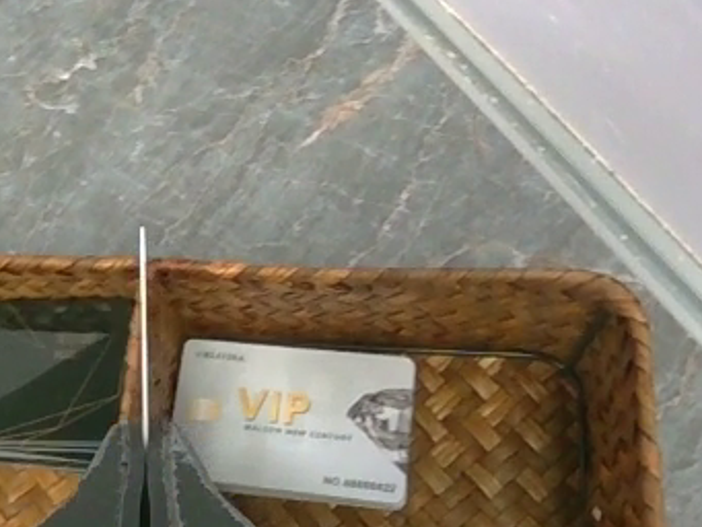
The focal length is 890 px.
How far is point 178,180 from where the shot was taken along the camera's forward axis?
1.276 ft

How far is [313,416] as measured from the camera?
1.061 feet

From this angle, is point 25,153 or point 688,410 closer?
point 688,410

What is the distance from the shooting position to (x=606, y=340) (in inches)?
11.76

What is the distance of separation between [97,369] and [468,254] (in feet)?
0.51

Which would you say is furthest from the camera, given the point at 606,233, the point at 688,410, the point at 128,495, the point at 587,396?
the point at 606,233

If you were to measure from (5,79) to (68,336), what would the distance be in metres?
0.17

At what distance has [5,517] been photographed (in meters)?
0.32

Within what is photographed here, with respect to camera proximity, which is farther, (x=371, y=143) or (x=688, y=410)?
(x=371, y=143)

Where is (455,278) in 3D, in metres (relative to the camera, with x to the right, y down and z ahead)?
(0.030, 0.005, 0.286)

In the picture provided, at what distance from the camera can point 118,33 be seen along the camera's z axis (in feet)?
1.39

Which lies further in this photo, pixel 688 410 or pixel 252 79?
pixel 252 79

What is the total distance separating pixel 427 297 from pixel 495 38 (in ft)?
0.51

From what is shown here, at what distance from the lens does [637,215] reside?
379 mm

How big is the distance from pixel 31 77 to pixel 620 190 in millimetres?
264

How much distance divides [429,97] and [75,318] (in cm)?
18.4

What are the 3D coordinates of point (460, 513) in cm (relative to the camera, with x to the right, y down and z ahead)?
(3.8, 9.0, 32.7)

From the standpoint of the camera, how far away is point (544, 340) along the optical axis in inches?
12.89

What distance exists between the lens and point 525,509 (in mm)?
328

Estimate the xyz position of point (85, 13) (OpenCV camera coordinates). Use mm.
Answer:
(-130, -123, 430)

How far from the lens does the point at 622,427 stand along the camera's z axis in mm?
283

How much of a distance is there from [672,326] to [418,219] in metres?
0.10

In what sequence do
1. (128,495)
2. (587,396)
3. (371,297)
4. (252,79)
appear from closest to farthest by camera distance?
(128,495) < (371,297) < (587,396) < (252,79)
